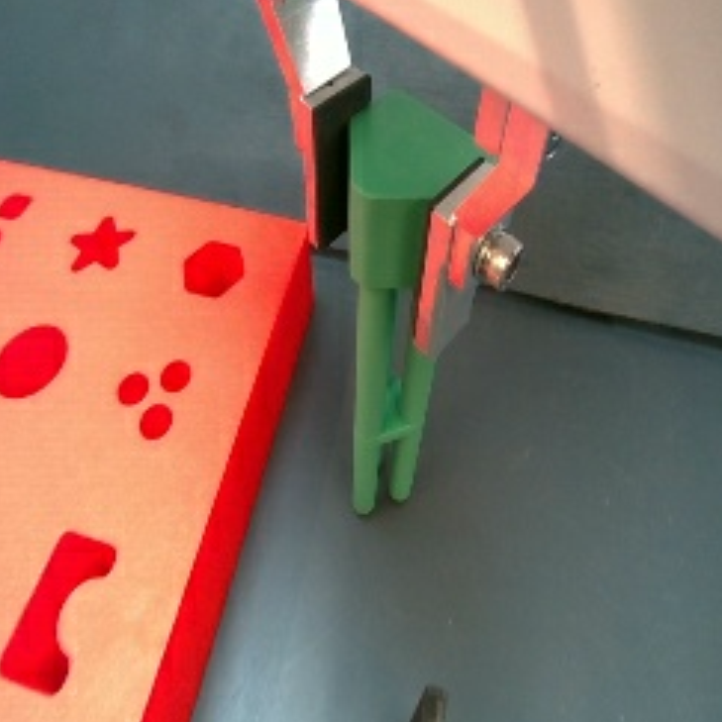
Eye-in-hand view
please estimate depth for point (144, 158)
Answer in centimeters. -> 34.7 cm.
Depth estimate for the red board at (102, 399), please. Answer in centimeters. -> 21.6 cm.
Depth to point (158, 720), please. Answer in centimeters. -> 16.8 cm.
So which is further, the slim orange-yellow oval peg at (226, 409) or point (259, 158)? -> No slim orange-yellow oval peg visible.
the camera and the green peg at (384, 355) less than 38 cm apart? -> Yes.
